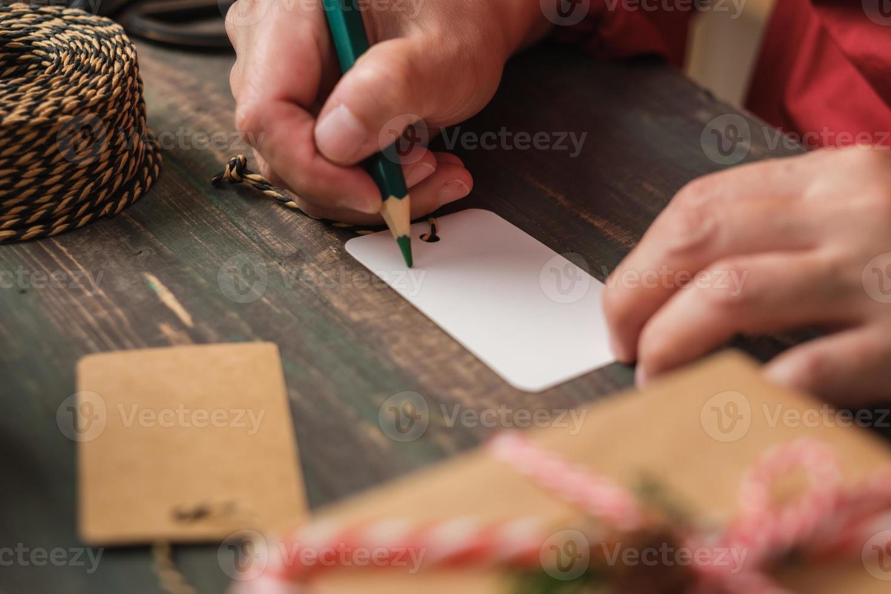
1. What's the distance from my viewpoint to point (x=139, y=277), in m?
The depth of point (x=139, y=277) is 0.341 m.
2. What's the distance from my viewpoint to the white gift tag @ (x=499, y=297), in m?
The depth of the white gift tag @ (x=499, y=297) is 0.339 m.
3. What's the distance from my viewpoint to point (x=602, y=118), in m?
The depth of point (x=602, y=118) is 0.429 m.
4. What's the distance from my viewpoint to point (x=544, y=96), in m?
The depth of point (x=544, y=96) is 0.444 m.
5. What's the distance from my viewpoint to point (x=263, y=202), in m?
The depth of point (x=263, y=202) is 0.379 m.
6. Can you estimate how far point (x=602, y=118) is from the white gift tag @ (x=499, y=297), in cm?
Measured point to point, the white gift tag @ (x=499, y=297) and point (x=602, y=118) are 11.7 cm apart.
